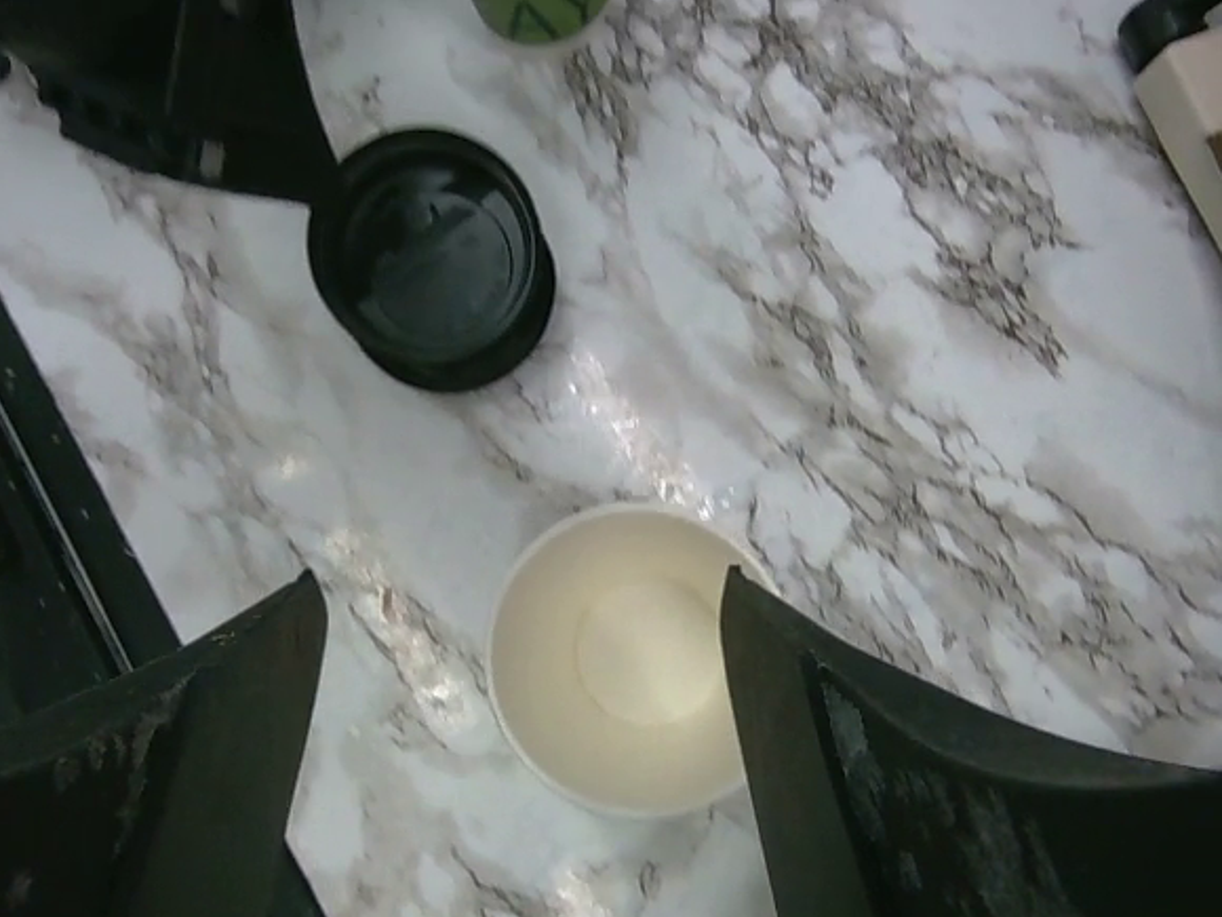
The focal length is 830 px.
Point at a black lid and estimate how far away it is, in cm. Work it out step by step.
Location: (428, 260)
Opposite edges: (352, 157), (520, 359)
Apparent size = sqrt((520 - 352)^2 + (359 - 157)^2) = 263 px
Actual size: about 10.8 cm
Depth = focal length * actual size / apparent size = 830 * 10.8 / 263 = 34.1 cm
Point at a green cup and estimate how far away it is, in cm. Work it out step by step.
Location: (527, 11)
Opposite edges: (479, 12), (599, 12)
Apparent size = 599 - 479 = 120 px
Actual size: about 5.4 cm
Depth = focal length * actual size / apparent size = 830 * 5.4 / 120 = 37.4 cm
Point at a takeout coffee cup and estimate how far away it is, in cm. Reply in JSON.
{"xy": [605, 671], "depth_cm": 34.2}
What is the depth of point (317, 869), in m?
0.347
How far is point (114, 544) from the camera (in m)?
0.389
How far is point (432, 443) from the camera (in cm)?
37.2
